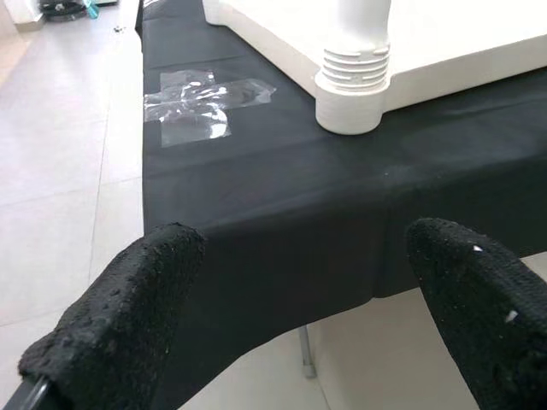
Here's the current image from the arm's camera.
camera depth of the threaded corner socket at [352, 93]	31 centimetres
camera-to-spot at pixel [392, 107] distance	35 centimetres
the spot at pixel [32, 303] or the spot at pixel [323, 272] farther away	The spot at pixel [32, 303]
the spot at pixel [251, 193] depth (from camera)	28 centimetres
